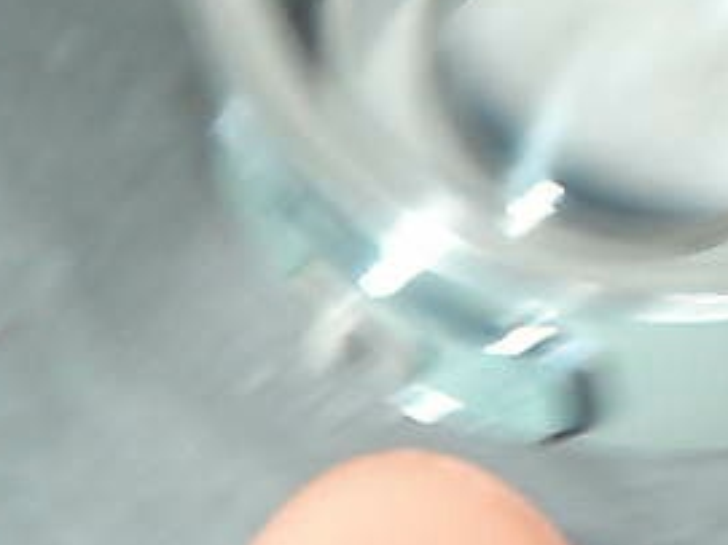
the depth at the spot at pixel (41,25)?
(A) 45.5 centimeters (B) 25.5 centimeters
(A) 45.5 centimeters
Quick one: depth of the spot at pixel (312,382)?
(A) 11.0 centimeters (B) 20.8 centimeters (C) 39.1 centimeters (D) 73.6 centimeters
(C) 39.1 centimeters
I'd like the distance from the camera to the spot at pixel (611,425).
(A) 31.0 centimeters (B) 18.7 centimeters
(A) 31.0 centimeters
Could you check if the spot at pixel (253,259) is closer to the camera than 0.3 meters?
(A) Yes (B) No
(B) No
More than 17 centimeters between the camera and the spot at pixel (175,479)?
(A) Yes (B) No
(A) Yes
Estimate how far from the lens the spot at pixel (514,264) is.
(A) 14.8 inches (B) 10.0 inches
(B) 10.0 inches
